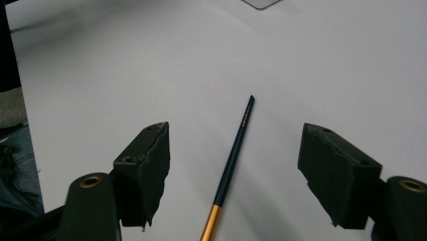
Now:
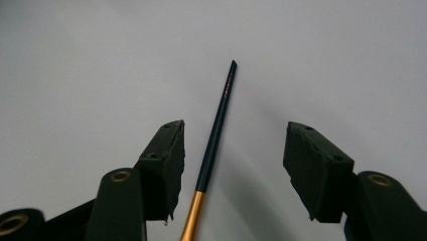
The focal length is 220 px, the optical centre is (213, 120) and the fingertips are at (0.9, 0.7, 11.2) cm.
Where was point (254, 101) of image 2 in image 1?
[272, 129]
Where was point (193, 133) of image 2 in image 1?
[212, 157]
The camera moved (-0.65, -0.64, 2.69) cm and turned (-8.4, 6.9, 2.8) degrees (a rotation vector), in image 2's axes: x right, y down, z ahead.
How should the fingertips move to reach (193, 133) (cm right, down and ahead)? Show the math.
Match in image 1: (212, 157)
Lens distortion: small, but the parallax is too slight for a reliable depth
Depth by eye ≈ 16.2 cm
Right of the camera = (x − centre x) × depth / focal length = (193 − 213) × 16.2 / 220 = -1.5 cm
Down from the camera = (y − centre y) × depth / focal length = (133 − 120) × 16.2 / 220 = 1.0 cm
From the fingertips = (right, down, depth) − fingertips = (-1.5, 1.0, 16.2) − (0.9, 0.7, 11.2) = (-2.4, 0.3, 5.0) cm
Between the fingers? no
